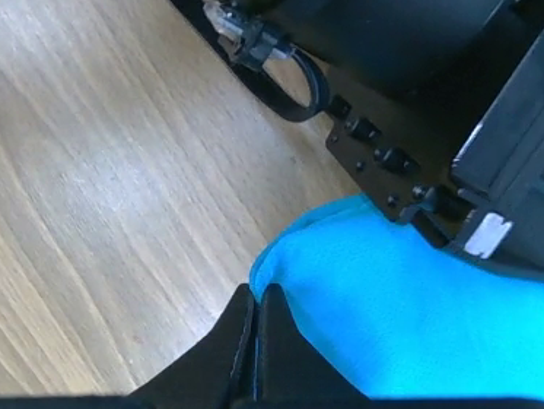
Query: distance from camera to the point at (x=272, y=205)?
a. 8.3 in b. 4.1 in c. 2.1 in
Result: a
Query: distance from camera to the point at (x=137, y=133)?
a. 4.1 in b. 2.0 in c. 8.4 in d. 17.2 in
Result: c
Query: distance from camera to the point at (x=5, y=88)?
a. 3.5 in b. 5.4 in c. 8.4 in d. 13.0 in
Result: c
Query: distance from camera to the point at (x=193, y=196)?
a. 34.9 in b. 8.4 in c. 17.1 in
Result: b
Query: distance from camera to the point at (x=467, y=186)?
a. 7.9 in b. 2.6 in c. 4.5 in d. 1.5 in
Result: c
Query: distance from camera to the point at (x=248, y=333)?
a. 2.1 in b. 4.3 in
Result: b
